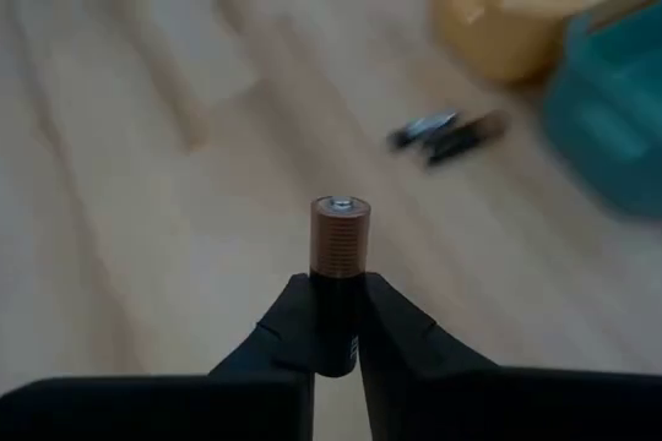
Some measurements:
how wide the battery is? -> 1.3 centimeters
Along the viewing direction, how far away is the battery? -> 9.2 centimeters
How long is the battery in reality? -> 4.3 centimeters
